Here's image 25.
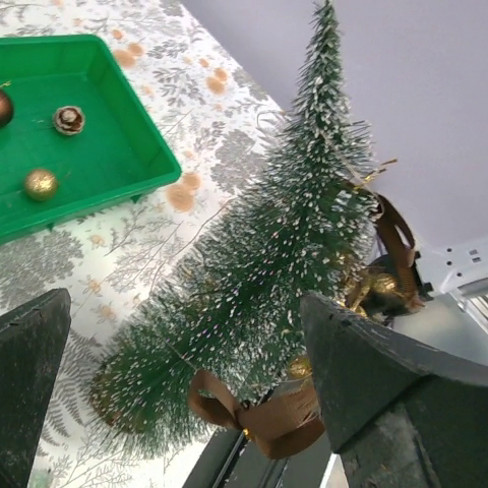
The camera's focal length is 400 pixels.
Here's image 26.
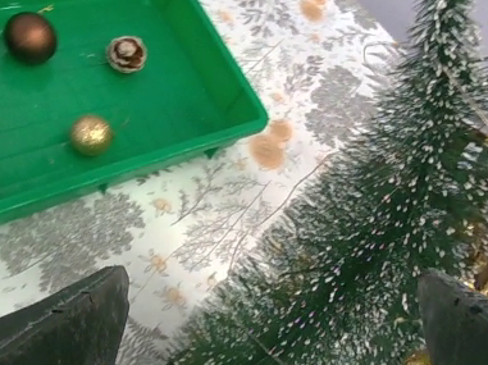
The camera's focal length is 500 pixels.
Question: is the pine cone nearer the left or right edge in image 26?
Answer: left

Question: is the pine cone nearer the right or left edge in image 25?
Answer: left

